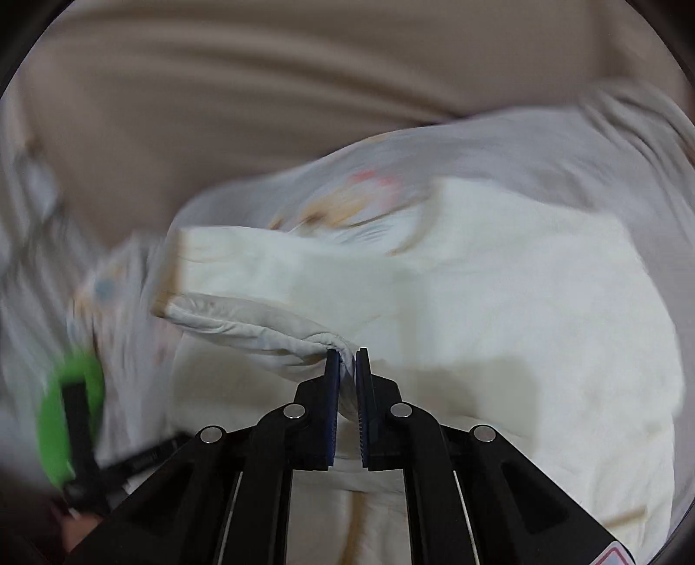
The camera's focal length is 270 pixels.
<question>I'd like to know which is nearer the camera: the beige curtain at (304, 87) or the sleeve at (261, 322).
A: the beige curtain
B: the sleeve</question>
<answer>B</answer>
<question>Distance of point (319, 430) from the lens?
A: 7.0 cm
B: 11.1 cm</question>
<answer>A</answer>
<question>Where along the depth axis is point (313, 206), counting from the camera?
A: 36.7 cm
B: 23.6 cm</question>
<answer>A</answer>
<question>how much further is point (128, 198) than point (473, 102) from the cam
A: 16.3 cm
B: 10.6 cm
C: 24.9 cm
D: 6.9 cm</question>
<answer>A</answer>
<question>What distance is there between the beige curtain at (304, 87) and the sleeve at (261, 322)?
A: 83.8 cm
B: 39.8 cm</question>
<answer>B</answer>
